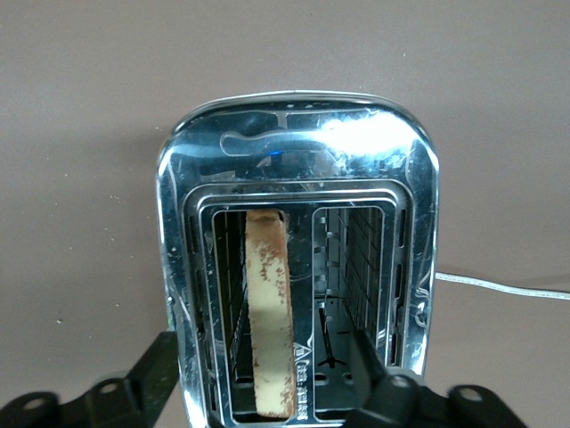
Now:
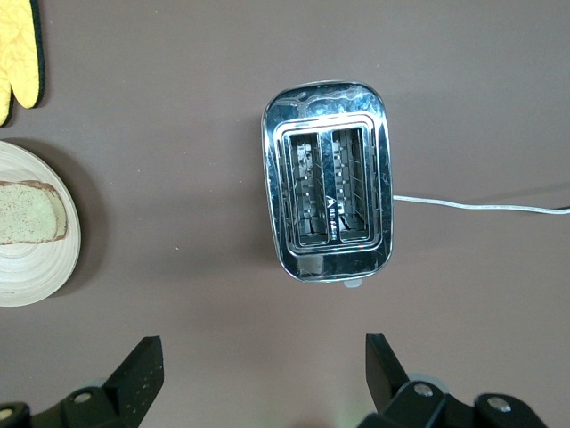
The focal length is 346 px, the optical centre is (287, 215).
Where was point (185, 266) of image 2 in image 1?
[75, 346]
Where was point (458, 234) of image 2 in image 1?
[494, 328]
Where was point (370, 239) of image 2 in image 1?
hidden
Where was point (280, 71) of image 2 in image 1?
[233, 49]
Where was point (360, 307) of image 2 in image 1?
hidden
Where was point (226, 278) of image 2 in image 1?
hidden
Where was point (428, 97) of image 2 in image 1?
[482, 117]
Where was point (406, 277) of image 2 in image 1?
hidden
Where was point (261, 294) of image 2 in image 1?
hidden
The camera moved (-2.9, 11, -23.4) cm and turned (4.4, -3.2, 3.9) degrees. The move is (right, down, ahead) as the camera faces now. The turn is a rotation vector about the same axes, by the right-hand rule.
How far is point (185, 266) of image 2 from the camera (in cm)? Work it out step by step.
In image 1: (75, 346)
Lens distortion: small
Without the rotation = (75, 346) rotated by (-4.4, 3.2, -3.9) degrees = (104, 386)
Disparity in y = 386 − 266 = 120 px
Pixels from centre = 386 − 215 = 171 px
Depth = (focal length × move down − pixels from centre × move ahead) ÷ disparity = (346 × 11 − 171 × (-23.4)) ÷ 120 = (3806 − (-4001.4)) ÷ 120 = 7807.4 ÷ 120 = 65.1 cm
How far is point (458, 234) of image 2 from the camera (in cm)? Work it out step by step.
In image 1: (494, 328)
Lens distortion: small
Without the rotation = (494, 328) rotated by (-4.4, 3.2, -3.9) degrees = (536, 347)
Disparity in y = 347 − 234 = 113 px
Pixels from centre = 347 − 215 = 132 px
Depth = (focal length × move down − pixels from centre × move ahead) ÷ disparity = (346 × 11 − 132 × (-23.4)) ÷ 113 = (3806 − (-3088.8)) ÷ 113 = 6894.8 ÷ 113 = 61.0 cm
